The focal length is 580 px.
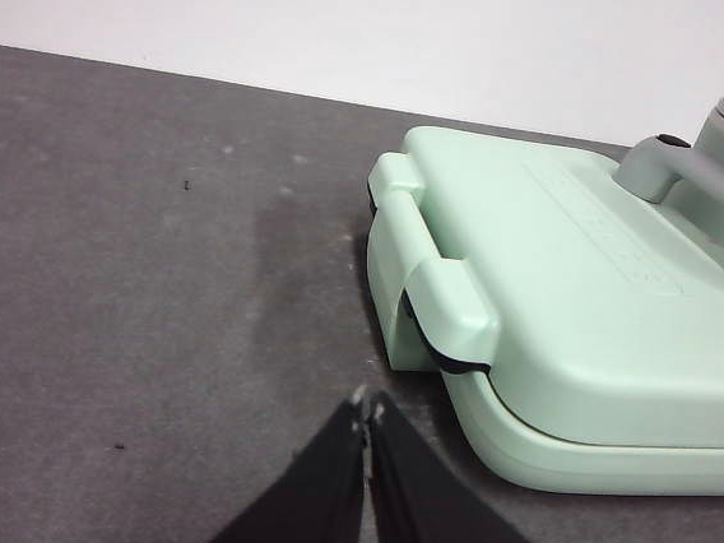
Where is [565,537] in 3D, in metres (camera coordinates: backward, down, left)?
(-0.250, 0.115, -0.088)

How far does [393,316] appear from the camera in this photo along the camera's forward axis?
293 mm

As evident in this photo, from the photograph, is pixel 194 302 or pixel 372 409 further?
pixel 194 302

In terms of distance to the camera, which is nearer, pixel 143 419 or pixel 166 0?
pixel 143 419

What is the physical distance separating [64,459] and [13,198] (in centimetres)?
22.0

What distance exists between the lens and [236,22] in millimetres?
646

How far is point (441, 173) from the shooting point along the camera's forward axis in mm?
338

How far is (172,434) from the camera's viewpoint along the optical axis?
0.252 m

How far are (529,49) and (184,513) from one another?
671 mm

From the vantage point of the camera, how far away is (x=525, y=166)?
1.222 feet

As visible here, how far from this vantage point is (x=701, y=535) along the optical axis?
0.865 ft

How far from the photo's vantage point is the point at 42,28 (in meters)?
0.619

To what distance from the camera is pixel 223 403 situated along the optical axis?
0.892 feet

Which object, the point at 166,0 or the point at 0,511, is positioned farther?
the point at 166,0

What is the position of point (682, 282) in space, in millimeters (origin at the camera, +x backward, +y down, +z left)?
(-274, 5, -152)

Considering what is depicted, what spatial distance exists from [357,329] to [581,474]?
0.151 m

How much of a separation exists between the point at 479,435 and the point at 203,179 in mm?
316
